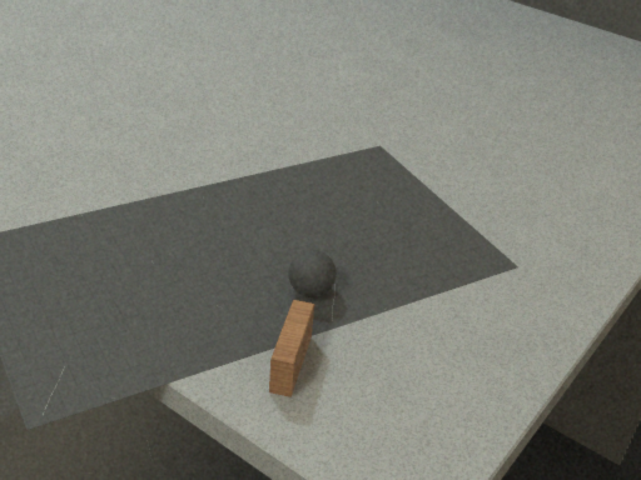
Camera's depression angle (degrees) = 37
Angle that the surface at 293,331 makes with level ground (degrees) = 0
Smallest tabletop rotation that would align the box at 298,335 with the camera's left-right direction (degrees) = 78
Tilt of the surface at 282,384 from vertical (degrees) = 0
